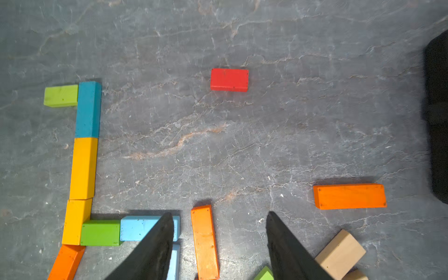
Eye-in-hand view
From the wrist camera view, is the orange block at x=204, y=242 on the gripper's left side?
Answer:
yes
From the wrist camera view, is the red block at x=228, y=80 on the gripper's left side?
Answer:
no
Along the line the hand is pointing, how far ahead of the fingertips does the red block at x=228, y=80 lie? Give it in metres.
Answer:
0.200 metres
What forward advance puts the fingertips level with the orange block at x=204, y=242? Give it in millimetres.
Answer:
75 millimetres
